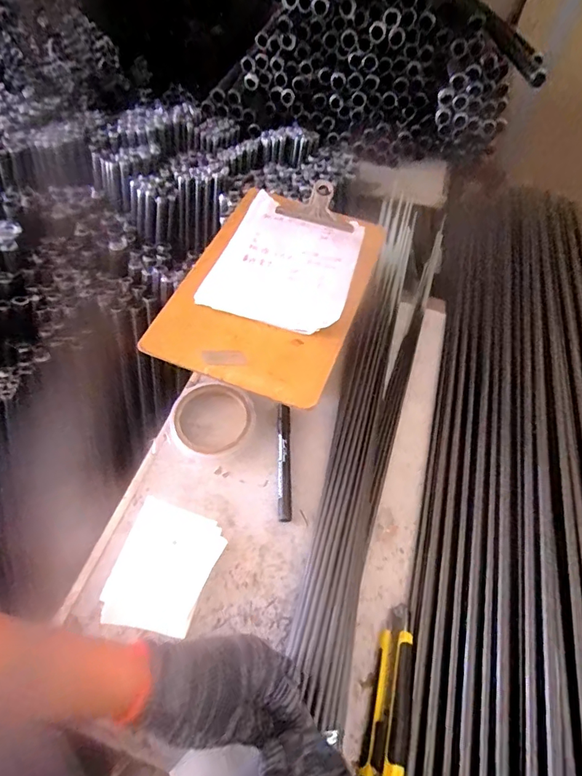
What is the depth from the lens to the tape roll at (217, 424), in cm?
53.2
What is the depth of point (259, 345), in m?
0.506
